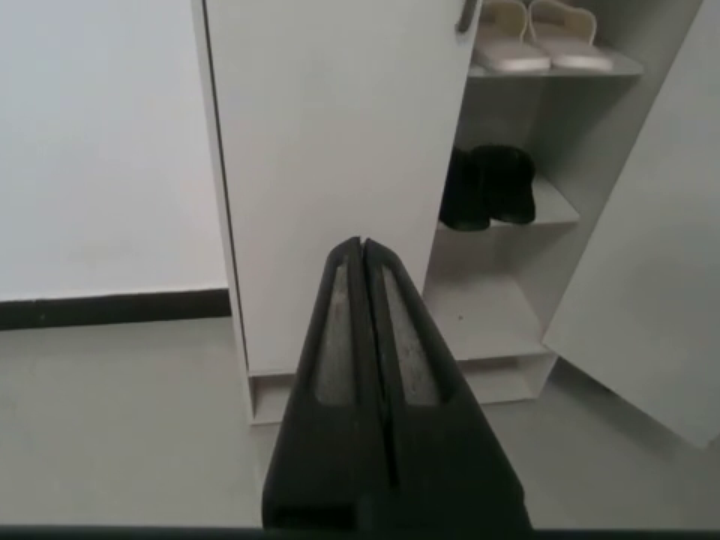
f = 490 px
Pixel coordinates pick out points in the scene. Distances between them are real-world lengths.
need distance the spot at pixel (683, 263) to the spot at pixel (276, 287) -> 48.4 cm.
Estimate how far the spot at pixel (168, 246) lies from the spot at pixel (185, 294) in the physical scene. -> 11.1 cm.
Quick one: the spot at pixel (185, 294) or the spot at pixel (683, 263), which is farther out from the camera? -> The spot at pixel (185, 294).
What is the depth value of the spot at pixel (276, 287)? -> 59.7 cm.
